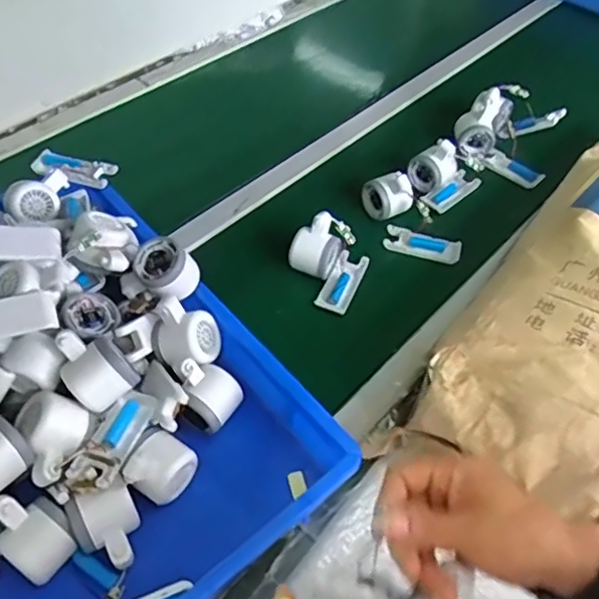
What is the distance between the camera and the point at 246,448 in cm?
61.4

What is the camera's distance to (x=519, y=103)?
951 millimetres

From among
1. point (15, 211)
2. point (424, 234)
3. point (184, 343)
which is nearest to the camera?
point (184, 343)

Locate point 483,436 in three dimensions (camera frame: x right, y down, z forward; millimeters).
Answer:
(174, 130, 562)

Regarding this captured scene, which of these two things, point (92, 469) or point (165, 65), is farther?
point (165, 65)

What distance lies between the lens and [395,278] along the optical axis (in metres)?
0.787

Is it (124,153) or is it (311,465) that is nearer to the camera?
(311,465)

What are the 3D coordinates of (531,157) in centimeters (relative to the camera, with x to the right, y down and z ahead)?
(36.8, -22.6, 94.2)

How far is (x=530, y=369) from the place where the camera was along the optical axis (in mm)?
585

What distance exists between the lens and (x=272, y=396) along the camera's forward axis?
63.1 cm

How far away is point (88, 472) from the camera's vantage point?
1.756 ft

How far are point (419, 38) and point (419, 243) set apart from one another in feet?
3.050

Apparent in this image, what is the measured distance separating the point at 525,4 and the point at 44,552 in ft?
4.562

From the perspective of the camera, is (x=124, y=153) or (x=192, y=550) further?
(x=124, y=153)

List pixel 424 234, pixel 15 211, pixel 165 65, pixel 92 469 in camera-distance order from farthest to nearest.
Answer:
1. pixel 165 65
2. pixel 424 234
3. pixel 15 211
4. pixel 92 469

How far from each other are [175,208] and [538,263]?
79.4 centimetres

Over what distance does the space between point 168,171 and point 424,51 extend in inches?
30.34

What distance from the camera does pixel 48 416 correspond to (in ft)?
1.778

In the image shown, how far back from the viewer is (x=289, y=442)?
24.80 inches

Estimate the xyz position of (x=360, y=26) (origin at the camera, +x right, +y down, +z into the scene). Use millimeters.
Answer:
(171, -766, 1667)

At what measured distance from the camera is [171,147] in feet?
3.934

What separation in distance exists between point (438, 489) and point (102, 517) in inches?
12.41

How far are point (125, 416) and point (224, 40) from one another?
0.815m
